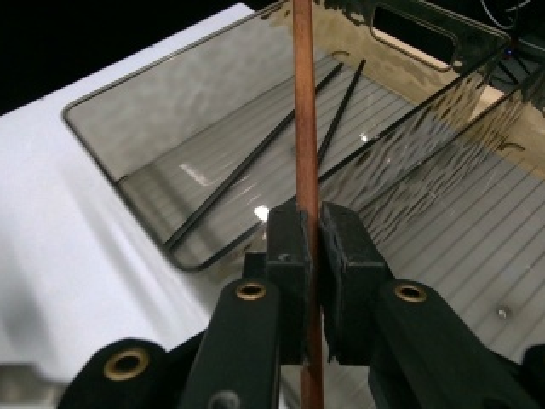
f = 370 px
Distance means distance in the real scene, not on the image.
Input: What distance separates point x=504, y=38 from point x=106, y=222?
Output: 0.307 metres
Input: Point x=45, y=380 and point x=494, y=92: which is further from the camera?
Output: Point x=494, y=92
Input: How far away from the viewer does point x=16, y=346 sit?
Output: 0.226 metres
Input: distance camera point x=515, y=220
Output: 0.248 metres
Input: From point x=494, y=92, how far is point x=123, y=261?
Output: 0.314 metres
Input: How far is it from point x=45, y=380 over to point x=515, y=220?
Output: 0.310 metres
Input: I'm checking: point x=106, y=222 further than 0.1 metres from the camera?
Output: Yes
